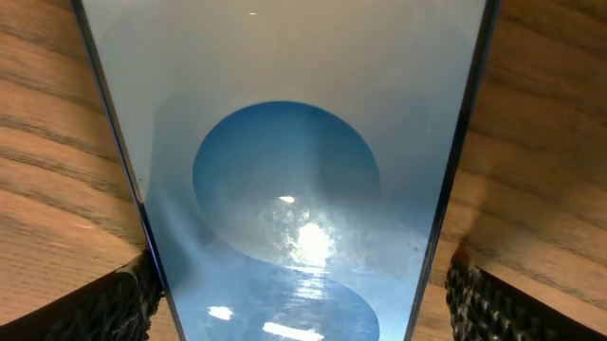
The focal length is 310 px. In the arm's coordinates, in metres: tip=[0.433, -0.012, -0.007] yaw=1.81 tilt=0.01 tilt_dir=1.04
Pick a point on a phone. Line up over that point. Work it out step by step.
Phone: at (287, 102)
Going straight down, the gripper lands at: (302, 279)
Error right in the picture ≈ -0.003 m
Error up in the picture ≈ 0.057 m
Picture right, in the arm's axes = (cos(yaw), sin(yaw)) = (cos(1.81), sin(1.81)) = (-0.237, 0.972)
Picture up, in the arm's axes = (-sin(yaw), cos(yaw)) = (-0.972, -0.237)
Move = error right · picture right + error up · picture up = -0.003 · (-0.237, 0.972) + 0.057 · (-0.972, -0.237) = (-0.055, -0.016) m
Target = tip + move = (0.433, -0.012) + (-0.055, -0.016) = (0.378, -0.028) m
Length of the move = √((-0.055)² + (-0.016)²) = 0.057 m
Lined up before the move (within 0.02 m)? 0.057 ≥ 0.02, so no
